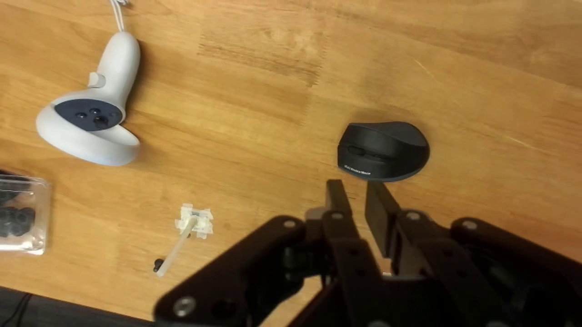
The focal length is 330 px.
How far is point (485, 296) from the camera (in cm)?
7.8
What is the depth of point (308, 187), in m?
0.415
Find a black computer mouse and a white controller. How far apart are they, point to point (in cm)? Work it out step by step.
Black computer mouse: at (386, 147), depth: about 35.4 cm
White controller: at (102, 95), depth: about 35.0 cm
Offset across the image: about 30.4 cm
Depth offset = 35.4 - 35.0 = 0.4 cm
Total distance = sqrt(offset across the image^2 + depth offset^2) = sqrt(30.4^2 + 0.4^2) = 30.4 cm
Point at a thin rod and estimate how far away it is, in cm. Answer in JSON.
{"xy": [177, 247], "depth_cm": 38.3}
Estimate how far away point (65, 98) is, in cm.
33.5
